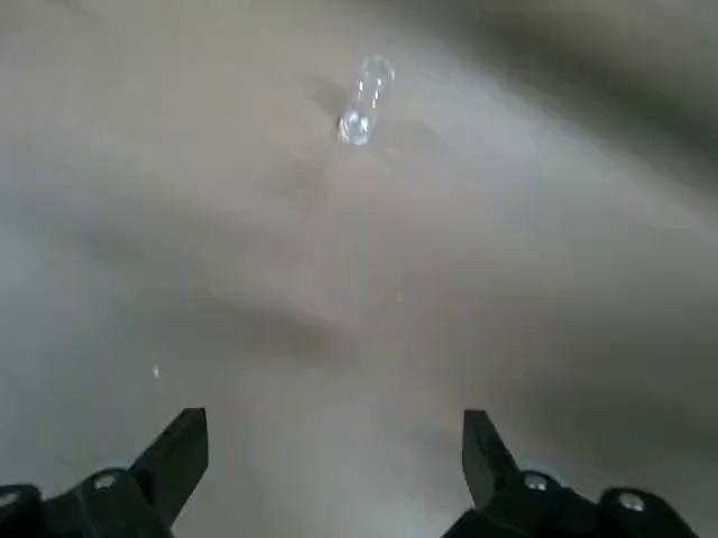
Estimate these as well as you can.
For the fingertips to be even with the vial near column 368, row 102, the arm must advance 23.5 cm.
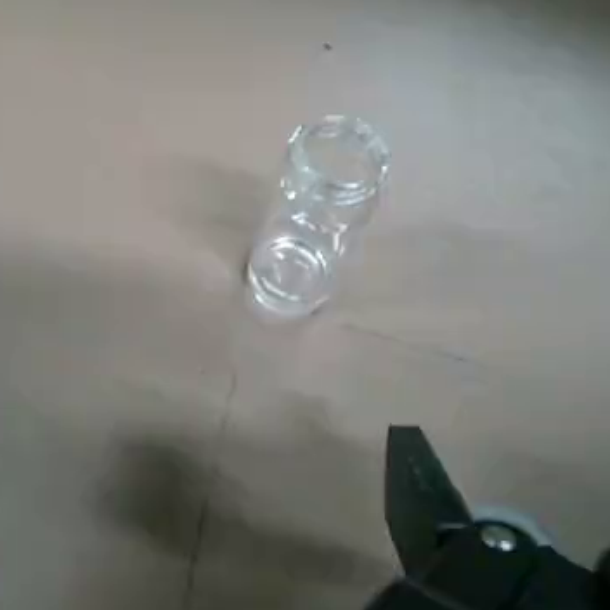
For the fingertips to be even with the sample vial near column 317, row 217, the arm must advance 5.6 cm.
